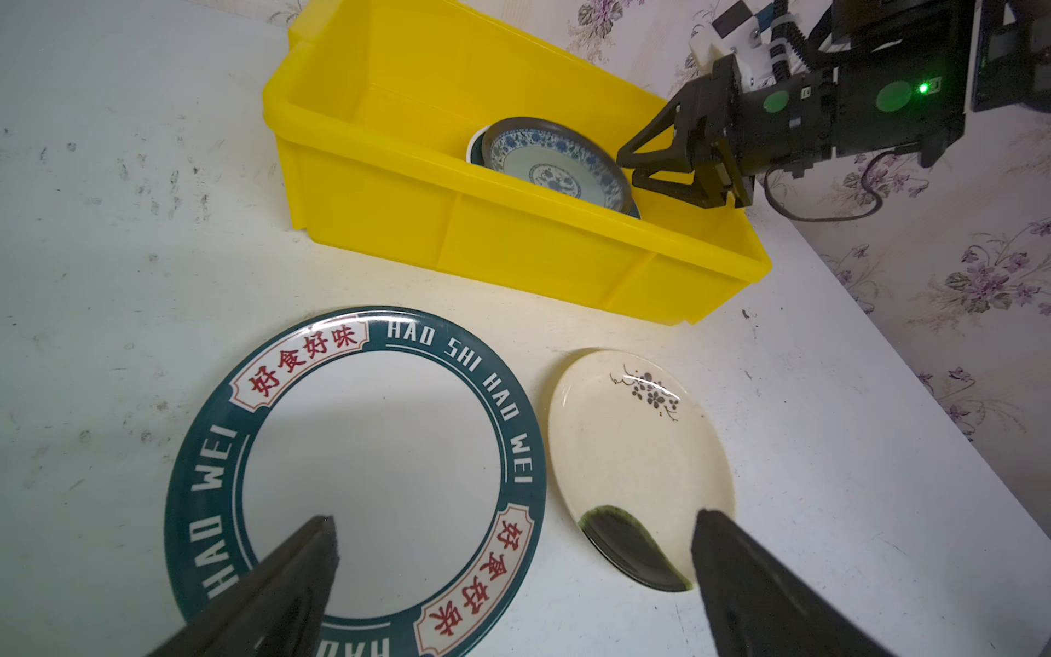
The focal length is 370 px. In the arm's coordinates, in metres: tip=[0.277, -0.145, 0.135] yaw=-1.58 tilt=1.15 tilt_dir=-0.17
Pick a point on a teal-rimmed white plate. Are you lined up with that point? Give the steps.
Teal-rimmed white plate: at (370, 420)
Going straight down, the gripper lands at: (433, 581)
Offset right in the image ≈ -0.047 m
Offset up in the image ≈ 0.074 m
Image right, in the arm's axes = (cos(yaw), sin(yaw)) = (cos(-1.58), sin(-1.58)) = (-0.009, -1.000)
Image up, in the arm's axes = (-sin(yaw), cos(yaw)) = (1.000, -0.009)
Move = offset right × image right + offset up × image up = -0.047 × (-0.009, -1.000) + 0.074 × (1.000, -0.009) = (0.074, 0.046) m
Target = tip + move = (0.277, -0.145) + (0.074, 0.046) = (0.351, -0.099) m
Length of the move = √(0.074² + 0.046²) = 0.087 m
Lined up (within 0.02 m)? 0.087 ≥ 0.02, so no
